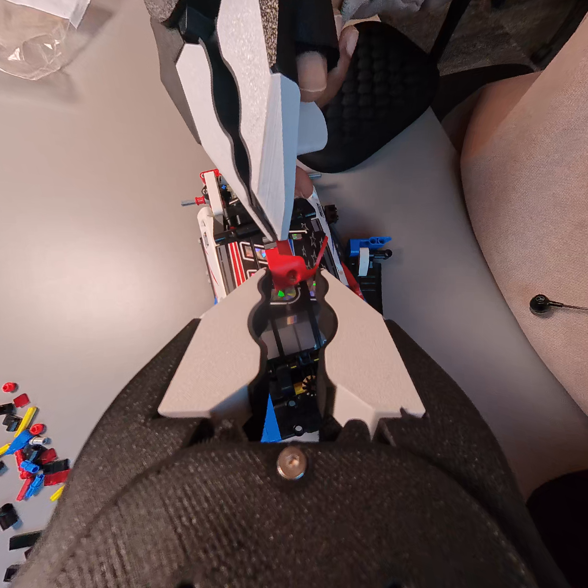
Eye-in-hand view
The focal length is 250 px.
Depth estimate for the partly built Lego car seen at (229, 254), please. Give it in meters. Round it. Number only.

0.16

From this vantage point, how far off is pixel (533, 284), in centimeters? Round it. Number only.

20

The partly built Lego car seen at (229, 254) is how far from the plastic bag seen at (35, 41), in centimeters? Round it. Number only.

34

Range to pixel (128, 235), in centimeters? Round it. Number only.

24

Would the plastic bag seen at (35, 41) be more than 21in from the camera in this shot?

no

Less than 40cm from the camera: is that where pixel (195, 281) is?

yes

